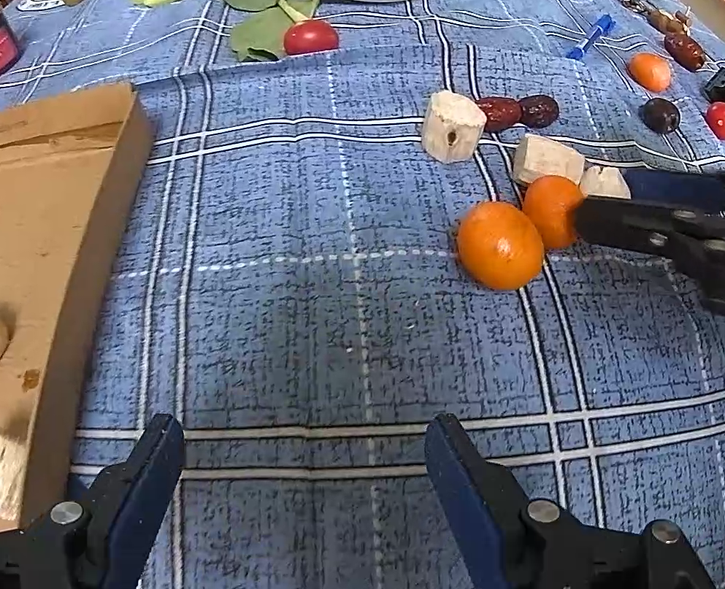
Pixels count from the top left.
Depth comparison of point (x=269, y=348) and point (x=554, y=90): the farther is point (x=554, y=90).
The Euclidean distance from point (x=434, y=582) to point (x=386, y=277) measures 11.7 cm.
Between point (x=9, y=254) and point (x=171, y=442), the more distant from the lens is point (x=9, y=254).
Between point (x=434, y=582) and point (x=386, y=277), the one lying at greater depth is point (x=386, y=277).
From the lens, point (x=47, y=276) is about 17.3 cm away.
